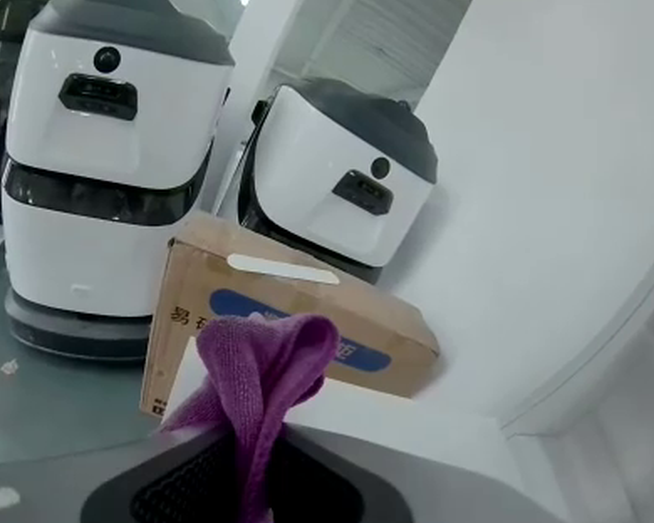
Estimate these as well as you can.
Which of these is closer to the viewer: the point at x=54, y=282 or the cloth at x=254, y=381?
The cloth at x=254, y=381.
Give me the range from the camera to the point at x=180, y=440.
6.4 cm.
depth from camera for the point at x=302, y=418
13.7 cm.
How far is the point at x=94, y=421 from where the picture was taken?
45.3 cm.
